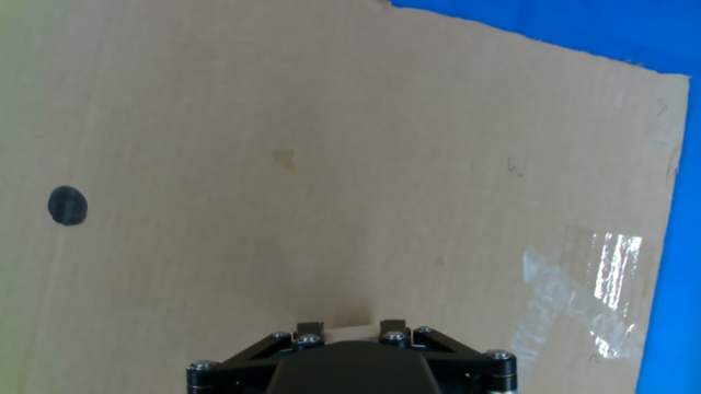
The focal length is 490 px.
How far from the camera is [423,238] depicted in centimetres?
29.6

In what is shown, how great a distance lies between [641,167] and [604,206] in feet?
0.113

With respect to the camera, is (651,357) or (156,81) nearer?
(156,81)

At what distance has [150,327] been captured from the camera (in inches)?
11.09

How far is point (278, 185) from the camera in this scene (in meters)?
0.289

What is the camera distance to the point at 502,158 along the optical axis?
0.301m

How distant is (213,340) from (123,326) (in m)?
0.050

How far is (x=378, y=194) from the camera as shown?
294 millimetres

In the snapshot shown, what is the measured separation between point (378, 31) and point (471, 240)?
0.451ft

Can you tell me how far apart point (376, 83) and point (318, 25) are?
4.8cm

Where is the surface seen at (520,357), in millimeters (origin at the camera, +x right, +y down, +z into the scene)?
(100, 93, 300)

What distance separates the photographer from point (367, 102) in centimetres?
29.5

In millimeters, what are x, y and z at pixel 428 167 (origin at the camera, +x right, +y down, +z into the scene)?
(45, -22, 297)

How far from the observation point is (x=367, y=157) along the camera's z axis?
0.294m

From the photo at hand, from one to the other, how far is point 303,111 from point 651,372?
26.9 centimetres

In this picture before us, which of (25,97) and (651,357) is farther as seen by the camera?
(651,357)

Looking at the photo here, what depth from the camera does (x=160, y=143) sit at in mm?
284

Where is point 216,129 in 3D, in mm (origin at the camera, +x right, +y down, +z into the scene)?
(-80, -43, 287)

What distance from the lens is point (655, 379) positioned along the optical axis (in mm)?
310

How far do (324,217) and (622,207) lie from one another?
0.184m
